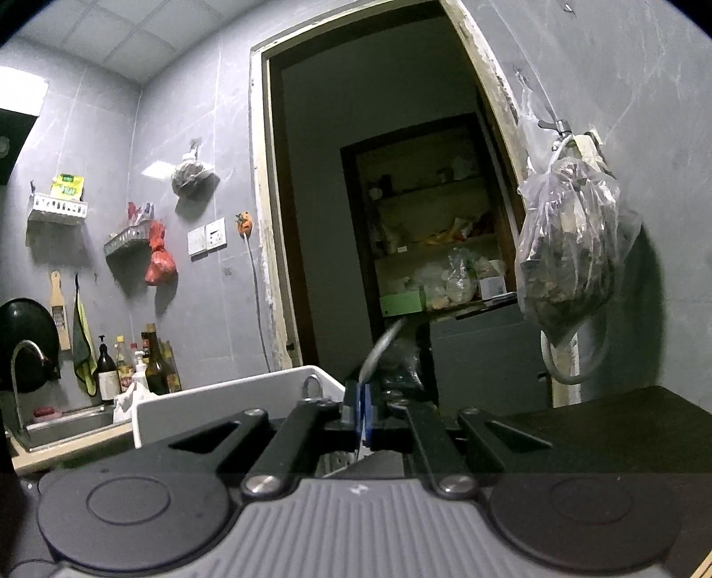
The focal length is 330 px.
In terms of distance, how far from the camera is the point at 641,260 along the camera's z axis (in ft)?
1.36

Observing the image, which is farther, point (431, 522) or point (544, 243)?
point (544, 243)

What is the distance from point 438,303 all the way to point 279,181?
4.314ft

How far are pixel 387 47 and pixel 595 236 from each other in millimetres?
1831

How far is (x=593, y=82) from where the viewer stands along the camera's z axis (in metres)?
0.37

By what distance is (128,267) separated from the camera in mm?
1158

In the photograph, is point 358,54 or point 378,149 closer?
point 358,54

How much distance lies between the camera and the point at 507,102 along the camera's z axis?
26.79 inches

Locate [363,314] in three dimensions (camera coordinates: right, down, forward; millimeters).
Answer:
(10, 23, 2064)

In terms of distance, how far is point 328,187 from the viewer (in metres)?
2.12

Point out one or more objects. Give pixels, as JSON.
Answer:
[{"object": "spoon", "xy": [382, 344]}]

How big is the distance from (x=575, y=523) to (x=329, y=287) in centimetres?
208.8

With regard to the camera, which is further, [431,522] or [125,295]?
[125,295]

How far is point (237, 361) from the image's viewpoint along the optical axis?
963 mm

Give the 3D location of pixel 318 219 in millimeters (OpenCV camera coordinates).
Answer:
(-288, -605, 2130)

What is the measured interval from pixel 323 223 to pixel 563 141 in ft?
5.82

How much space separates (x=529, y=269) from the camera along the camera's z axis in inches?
16.94

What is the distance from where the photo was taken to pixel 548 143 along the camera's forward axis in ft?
1.77
